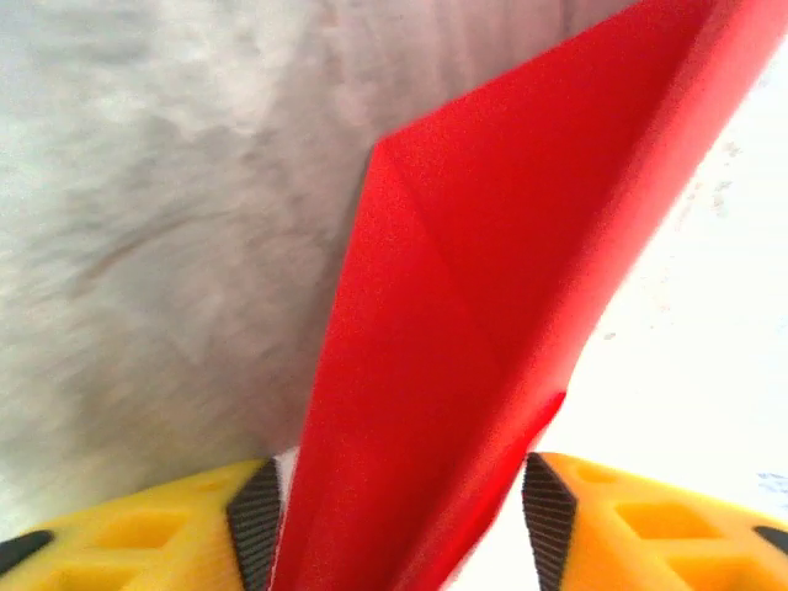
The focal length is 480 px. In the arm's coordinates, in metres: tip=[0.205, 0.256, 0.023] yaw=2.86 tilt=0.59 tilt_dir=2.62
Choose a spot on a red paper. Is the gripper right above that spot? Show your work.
Red paper: pixel (510, 208)
Spot straight below the gripper: (364, 431)
Gap right in the picture ≈ 0.016 m
Gap up in the picture ≈ 0.053 m
Picture right, in the arm's axes = (cos(yaw), sin(yaw)) = (cos(2.86), sin(2.86)) = (-0.961, 0.278)
Picture up, in the arm's axes = (-sin(yaw), cos(yaw)) = (-0.278, -0.961)
Move = gap right * picture right + gap up * picture up = 0.016 * (-0.961, 0.278) + 0.053 * (-0.278, -0.961) = (-0.030, -0.046) m
Target = tip + move = (0.205, 0.256) + (-0.030, -0.046) = (0.175, 0.210) m
Length of the move = sqrt((-0.030)^2 + (-0.046)^2) = 0.055 m
Lined up (within 0.02 m)? 0.055 >= 0.02, so no
